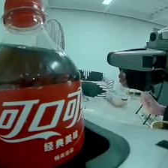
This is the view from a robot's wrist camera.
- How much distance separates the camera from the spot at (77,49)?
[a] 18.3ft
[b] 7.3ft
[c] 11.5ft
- c
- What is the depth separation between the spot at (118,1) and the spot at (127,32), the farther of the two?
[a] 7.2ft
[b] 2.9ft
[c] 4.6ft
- b
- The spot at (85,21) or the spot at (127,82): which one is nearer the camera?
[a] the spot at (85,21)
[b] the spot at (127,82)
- b
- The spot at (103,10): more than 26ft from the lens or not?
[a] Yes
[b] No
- b
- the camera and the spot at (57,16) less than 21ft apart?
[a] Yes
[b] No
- a
